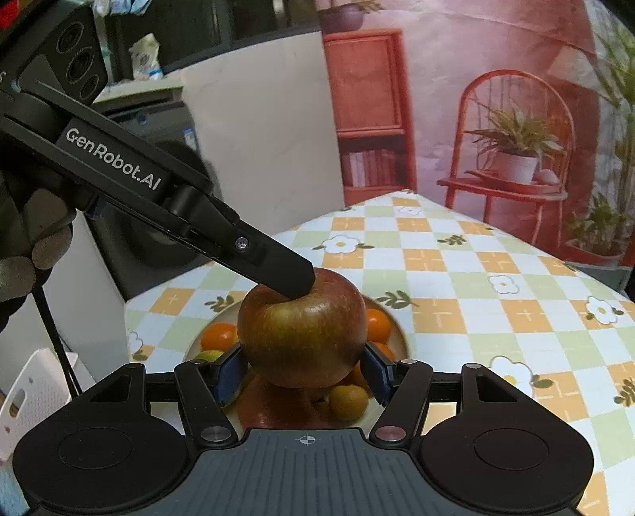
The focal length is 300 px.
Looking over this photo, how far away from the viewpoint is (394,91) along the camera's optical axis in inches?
24.90

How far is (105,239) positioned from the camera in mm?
774

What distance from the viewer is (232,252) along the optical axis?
10.7 cm

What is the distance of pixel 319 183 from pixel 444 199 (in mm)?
525

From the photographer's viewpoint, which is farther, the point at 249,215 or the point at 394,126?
the point at 249,215

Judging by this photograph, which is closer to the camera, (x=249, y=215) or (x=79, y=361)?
(x=79, y=361)

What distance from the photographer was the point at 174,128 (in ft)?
3.225

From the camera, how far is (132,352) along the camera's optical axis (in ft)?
0.987

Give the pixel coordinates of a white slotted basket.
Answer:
(31, 392)

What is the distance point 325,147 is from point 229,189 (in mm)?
473

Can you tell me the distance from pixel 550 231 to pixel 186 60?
159.6 cm

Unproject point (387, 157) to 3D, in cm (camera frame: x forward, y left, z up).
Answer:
(74.3, -23.1, 32.7)

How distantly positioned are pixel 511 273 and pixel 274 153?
101.3cm

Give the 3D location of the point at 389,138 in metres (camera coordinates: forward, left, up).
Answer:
(0.711, -0.232, 0.372)

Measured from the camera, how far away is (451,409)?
0.181 m

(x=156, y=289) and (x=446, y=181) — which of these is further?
(x=446, y=181)

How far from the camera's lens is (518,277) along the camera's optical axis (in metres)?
0.312

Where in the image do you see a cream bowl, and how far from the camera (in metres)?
(397, 331), 0.245 metres

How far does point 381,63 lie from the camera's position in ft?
1.949
